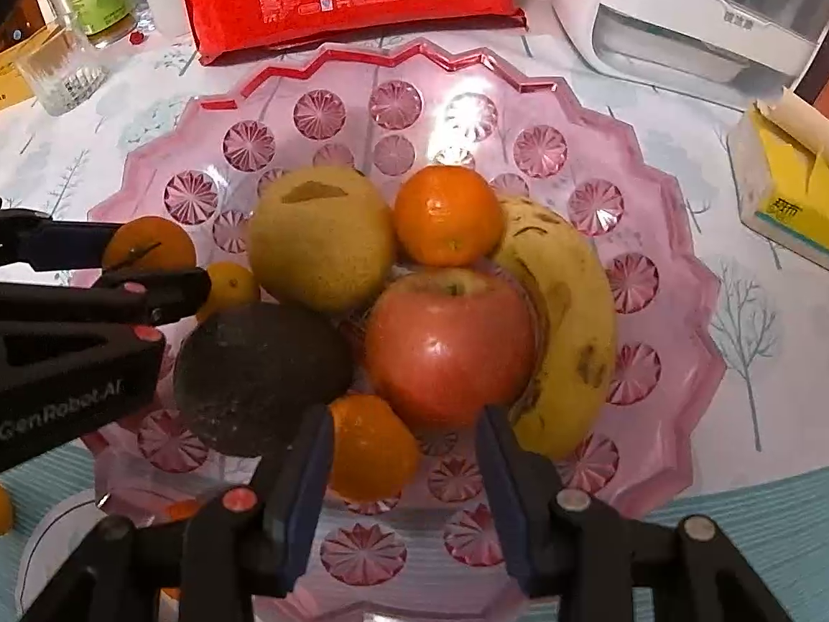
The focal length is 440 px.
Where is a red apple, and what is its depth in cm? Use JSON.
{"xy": [447, 334], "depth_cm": 15.2}
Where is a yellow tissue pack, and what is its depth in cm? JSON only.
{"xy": [775, 204], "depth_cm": 21.8}
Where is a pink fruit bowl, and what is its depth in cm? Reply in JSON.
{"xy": [411, 567], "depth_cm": 12.4}
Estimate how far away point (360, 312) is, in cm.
18.7
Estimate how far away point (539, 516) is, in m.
0.07
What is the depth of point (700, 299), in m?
0.15
